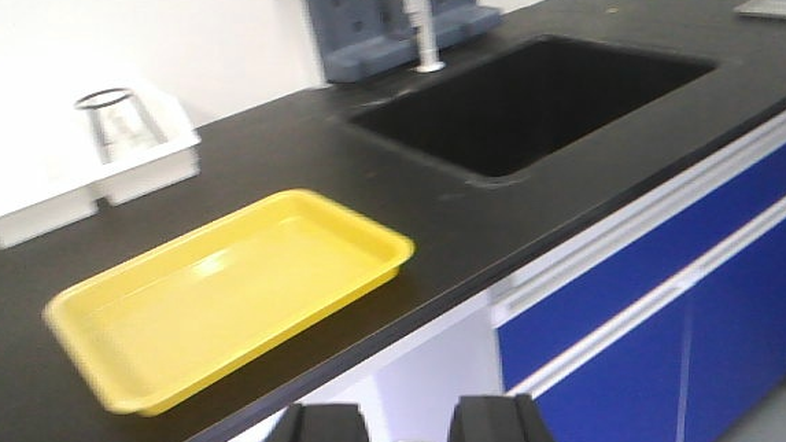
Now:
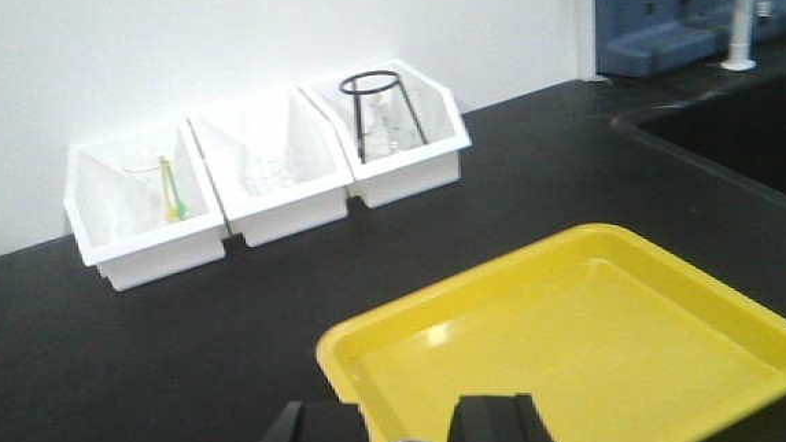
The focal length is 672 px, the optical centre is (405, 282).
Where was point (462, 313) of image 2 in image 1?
[180, 269]
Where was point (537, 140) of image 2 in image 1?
[267, 138]
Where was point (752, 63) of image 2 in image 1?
[441, 65]
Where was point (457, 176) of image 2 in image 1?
[193, 172]
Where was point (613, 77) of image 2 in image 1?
[338, 83]
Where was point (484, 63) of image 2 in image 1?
[222, 79]
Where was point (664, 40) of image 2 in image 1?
[371, 51]
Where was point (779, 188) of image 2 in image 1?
[482, 163]
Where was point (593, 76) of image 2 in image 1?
[323, 84]
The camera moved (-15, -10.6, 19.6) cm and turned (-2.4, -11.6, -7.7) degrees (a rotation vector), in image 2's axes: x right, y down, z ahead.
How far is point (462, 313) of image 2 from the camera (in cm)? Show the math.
Match in image 1: (180, 269)
Lens distortion: small
With the camera's turn undone = (180, 269) rotated by (2.4, 11.6, 7.7) degrees = (328, 222)
Shift in x = 328 − 462 = -134 px
Pixels from centre = 328 − 405 = -77 px
Depth = (focal length × move right − pixels from centre × move ahead) / shift = (672 × (-15) − (-77) × 19.6) / (-134) = (-10080 − (-1509.2)) / (-134) = -8570.8 / (-134) = 64.0 cm
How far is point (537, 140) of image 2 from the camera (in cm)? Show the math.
Match in image 1: (267, 138)
Lens distortion: small
With the camera's turn undone = (267, 138) rotated by (2.4, 11.6, 7.7) degrees = (426, 103)
Shift in x = 426 − 537 = -111 px
Pixels from centre = 426 − 405 = 21 px
Depth = (focal length × move right − pixels from centre × move ahead) / shift = (672 × (-15) − 21 × 19.6) / (-111) = (-10080 − 411.6) / (-111) = -10491.6 / (-111) = 94.5 cm
